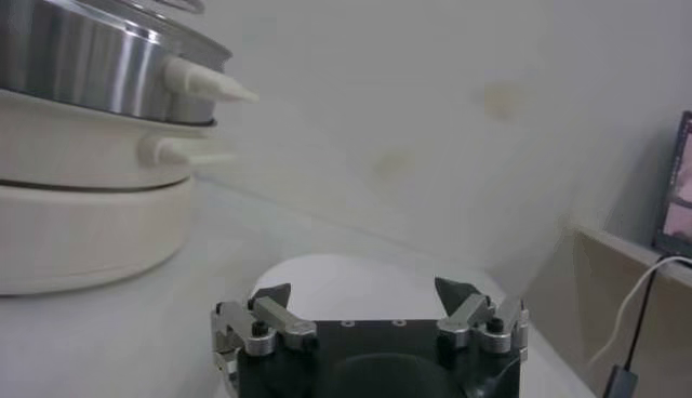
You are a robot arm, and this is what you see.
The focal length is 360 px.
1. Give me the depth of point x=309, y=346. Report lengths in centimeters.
14.6 cm
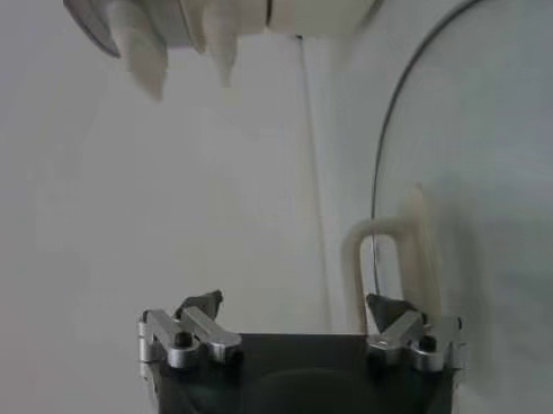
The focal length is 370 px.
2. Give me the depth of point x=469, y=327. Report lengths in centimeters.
22.0 cm
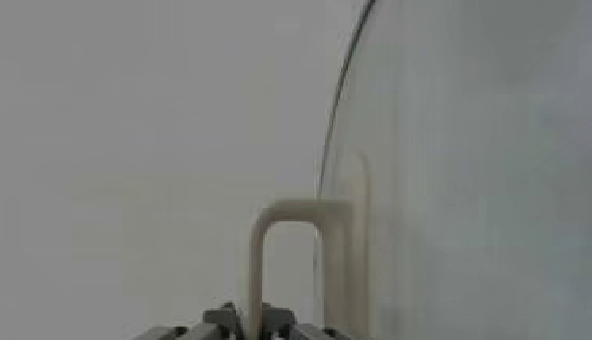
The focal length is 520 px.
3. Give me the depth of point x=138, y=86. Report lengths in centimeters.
56.6 cm
